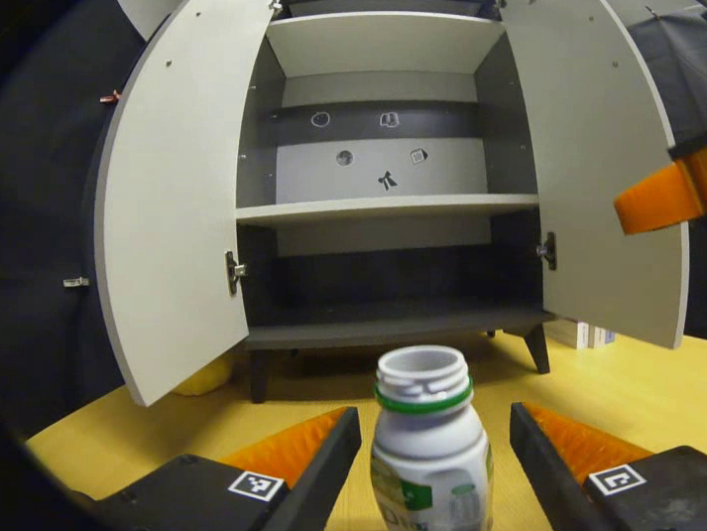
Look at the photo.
the bottle at pixel (431, 464) vs the spot at pixel (550, 177), which is further away
Answer:
the spot at pixel (550, 177)
The spot at pixel (271, 341) is how far from the camera?
Answer:
around 44.4 centimeters
Tell me the distance from the viewpoint to the spot at pixel (219, 216).
Answer:
around 39.7 centimeters
Quick one: depth of the spot at pixel (605, 256)?
Answer:
around 28.2 centimeters
How long would a straight line from the bottle at pixel (431, 464) to the spot at pixel (605, 256) be?
Answer:
around 33.5 centimeters
So how far away from us is the spot at pixel (313, 302) in this picture?
Answer:
around 71.1 centimeters
Estimate the real-world distance between the spot at pixel (291, 122) and the spot at pixel (550, 177).
Answer:
around 60.5 centimeters
Compute the norm of the vector from the spot at pixel (313, 302) to the spot at pixel (219, 216).
Answer:
around 36.6 centimeters
